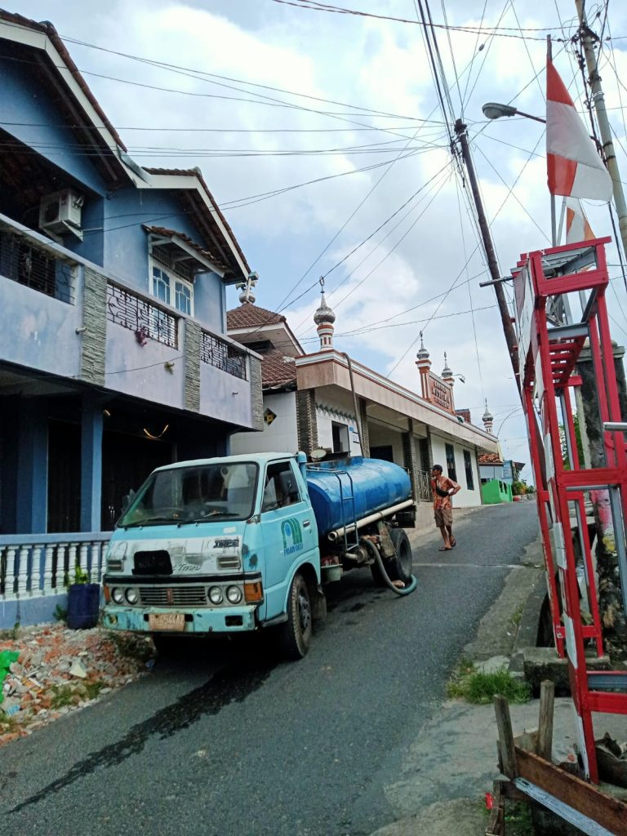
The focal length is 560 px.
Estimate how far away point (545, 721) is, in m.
2.441
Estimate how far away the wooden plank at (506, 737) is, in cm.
244.5
